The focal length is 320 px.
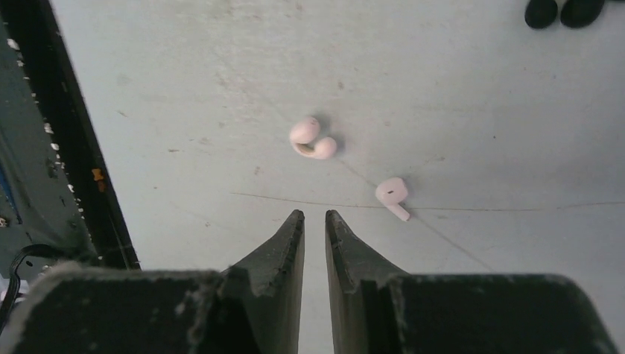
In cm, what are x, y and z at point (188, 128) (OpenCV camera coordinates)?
(-7.8, -3.1, 20.3)

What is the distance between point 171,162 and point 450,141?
17.6 centimetres

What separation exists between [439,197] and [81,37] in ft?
0.764

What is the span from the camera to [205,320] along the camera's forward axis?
3.3 centimetres

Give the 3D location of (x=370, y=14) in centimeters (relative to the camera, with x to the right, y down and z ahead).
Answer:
(2.8, -7.9, 15.6)

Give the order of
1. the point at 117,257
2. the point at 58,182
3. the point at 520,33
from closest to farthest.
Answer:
the point at 520,33 → the point at 58,182 → the point at 117,257

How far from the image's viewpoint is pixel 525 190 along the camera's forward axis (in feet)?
0.588

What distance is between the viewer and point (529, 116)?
6.38 inches

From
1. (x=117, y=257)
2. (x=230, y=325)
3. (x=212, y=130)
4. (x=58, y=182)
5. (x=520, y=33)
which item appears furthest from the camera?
(x=117, y=257)

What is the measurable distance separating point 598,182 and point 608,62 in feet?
0.207

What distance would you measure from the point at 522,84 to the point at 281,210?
155mm

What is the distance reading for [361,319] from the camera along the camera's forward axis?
0.159 feet

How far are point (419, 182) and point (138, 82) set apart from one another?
17.9 cm

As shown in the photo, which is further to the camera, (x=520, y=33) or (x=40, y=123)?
(x=40, y=123)

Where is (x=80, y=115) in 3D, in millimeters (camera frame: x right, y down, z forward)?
(-168, -45, 231)

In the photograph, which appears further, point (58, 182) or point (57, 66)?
point (58, 182)

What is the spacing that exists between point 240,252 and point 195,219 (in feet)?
0.134

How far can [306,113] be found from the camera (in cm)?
18.4

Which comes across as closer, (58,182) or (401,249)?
(401,249)

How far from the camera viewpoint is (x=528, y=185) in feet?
0.583

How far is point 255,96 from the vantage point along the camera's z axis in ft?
0.607

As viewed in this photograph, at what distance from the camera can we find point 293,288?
0.300 ft

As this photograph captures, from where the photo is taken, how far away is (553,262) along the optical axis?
196 mm
